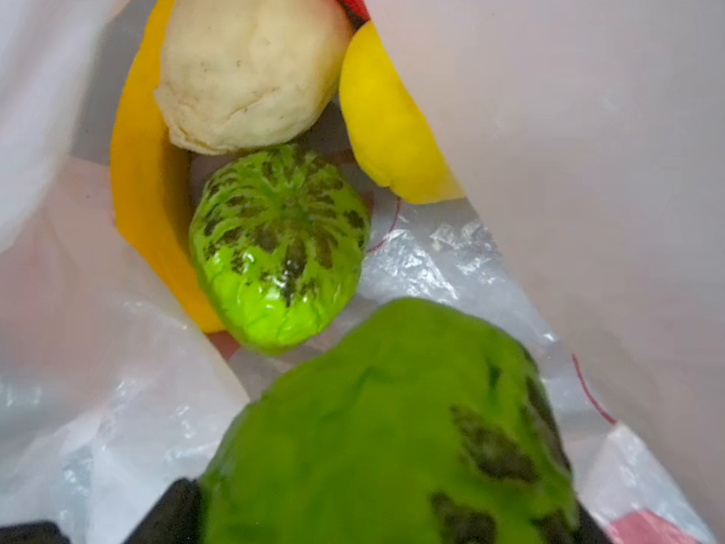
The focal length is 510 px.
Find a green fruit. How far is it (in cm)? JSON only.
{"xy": [388, 484], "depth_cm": 7.0}
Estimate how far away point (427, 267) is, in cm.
22.5
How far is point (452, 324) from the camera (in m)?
0.092
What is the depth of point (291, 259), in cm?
17.0
